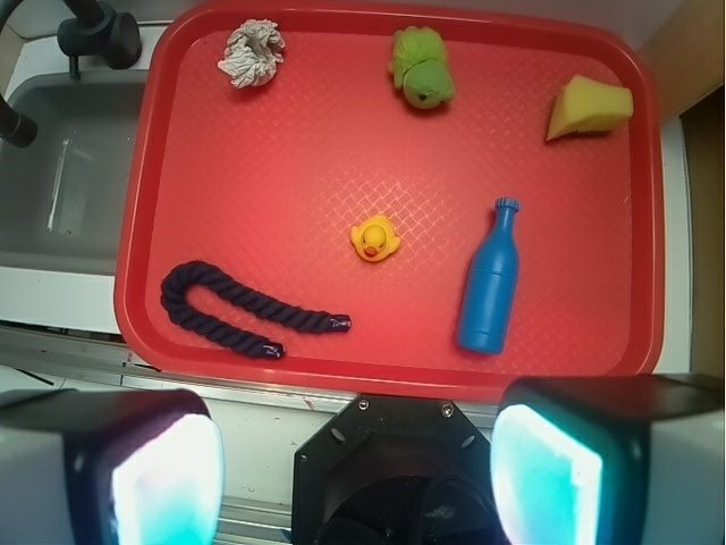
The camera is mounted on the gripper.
What is the distance between the camera and the point at 518,122? (in mm) Roughly is fine. Leave out the unit.
Answer:
289
Locate the red tray and estimate the distance from the camera (mm). Answer "null" if you can't see it.
Answer:
285,158, 290 mm
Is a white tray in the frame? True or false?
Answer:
false
